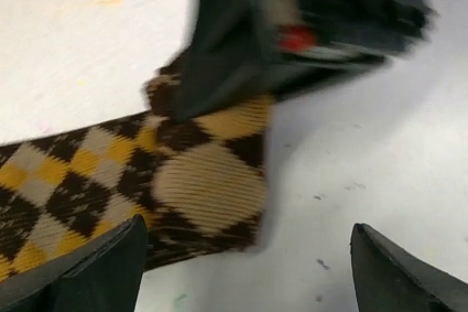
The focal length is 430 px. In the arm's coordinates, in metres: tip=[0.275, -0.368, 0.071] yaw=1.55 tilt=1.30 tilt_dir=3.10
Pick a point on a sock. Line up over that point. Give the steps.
Sock: at (4, 210)
Spot straight below the gripper: (242, 267)
Gap right in the picture ≈ -0.106 m
Gap up in the picture ≈ 0.019 m
Picture right, in the arm's axes = (cos(yaw), sin(yaw)) = (cos(1.55), sin(1.55)) = (0.021, 1.000)
Picture up, in the arm's axes = (-sin(yaw), cos(yaw)) = (-1.000, 0.021)
Move = gap right · picture right + gap up · picture up = -0.106 · (0.021, 1.000) + 0.019 · (-1.000, 0.021) = (-0.021, -0.106) m
Goal = tip + move = (0.275, -0.368) + (-0.021, -0.106) = (0.254, -0.474) m
Length of the move = √((-0.021)² + (-0.106)²) = 0.108 m
Lined up before moving (within 0.02 m)? 0.108 ≥ 0.02, so no
